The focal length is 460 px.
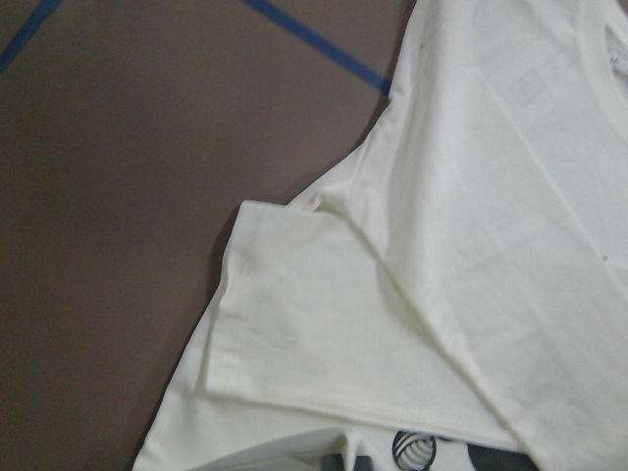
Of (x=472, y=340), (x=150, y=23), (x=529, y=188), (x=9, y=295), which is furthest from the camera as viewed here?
(x=529, y=188)

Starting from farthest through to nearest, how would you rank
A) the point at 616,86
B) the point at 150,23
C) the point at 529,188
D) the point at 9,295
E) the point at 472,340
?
the point at 616,86 > the point at 529,188 > the point at 472,340 > the point at 150,23 > the point at 9,295

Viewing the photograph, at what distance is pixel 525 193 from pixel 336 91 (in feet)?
0.52

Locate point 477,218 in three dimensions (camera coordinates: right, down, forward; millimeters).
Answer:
(116, -14, 325)

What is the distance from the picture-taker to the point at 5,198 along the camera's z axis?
0.26 metres

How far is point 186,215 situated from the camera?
0.28 m

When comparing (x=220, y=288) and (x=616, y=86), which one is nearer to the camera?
(x=220, y=288)

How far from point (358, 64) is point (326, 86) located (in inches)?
1.19

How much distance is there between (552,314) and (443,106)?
171 millimetres

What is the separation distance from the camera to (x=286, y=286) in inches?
11.33

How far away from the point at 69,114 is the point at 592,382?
15.67 inches

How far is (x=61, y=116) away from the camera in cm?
27.4

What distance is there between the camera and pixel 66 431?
0.835 ft

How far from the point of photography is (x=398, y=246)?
0.31m

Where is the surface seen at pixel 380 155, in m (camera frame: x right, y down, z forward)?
(0.045, -0.057, 0.315)

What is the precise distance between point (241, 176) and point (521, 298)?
0.21m

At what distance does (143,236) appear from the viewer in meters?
0.28

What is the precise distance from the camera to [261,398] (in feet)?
0.91

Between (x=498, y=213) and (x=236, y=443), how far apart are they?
234mm

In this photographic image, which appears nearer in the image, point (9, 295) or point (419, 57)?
point (9, 295)

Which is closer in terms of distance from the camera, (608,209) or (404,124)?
(404,124)

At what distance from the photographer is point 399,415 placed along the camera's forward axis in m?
0.29

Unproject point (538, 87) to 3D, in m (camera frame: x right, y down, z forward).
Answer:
(0.172, -0.116, 0.351)
